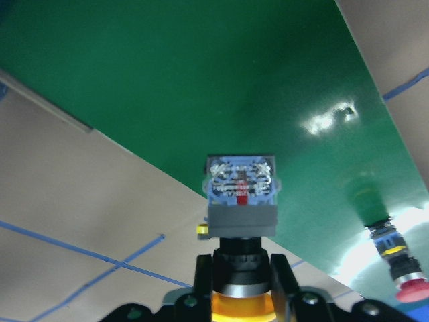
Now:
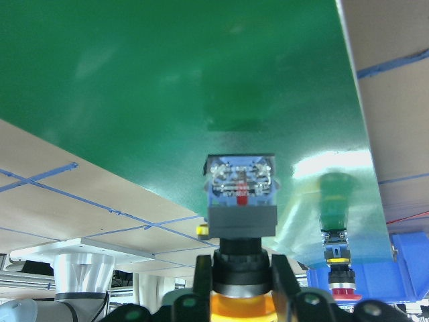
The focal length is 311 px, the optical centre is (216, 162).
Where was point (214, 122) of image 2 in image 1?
[293, 144]
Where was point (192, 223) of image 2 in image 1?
hidden
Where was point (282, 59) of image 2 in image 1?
[333, 88]
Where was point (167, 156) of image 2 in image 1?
hidden
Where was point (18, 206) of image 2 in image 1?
[104, 298]
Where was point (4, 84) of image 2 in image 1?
[170, 141]
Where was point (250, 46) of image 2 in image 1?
[313, 84]
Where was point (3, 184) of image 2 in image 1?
[97, 273]
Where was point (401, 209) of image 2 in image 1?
out of view
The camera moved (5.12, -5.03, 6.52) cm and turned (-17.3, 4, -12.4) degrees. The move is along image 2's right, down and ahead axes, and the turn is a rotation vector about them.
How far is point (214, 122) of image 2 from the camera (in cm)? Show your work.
Match in image 1: (293, 144)
Lens distortion: small
Without the rotation = (293, 144) rotated by (17.3, -4, 12.4) degrees = (287, 63)
Shift in x = 287 − 214 = 73 px
Pixels from centre = 287 − 216 = 71 px
Depth = (focal length × move right − pixels from centre × move ahead) / shift = (311 × 5.12 − 71 × 6.52) / 73 = (1592.32 − 462.92) / 73 = 1129.4 / 73 = 15.5 cm
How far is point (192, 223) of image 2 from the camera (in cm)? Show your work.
Match in image 1: hidden, so can't triangulate
Depth ≈ 57.7 cm
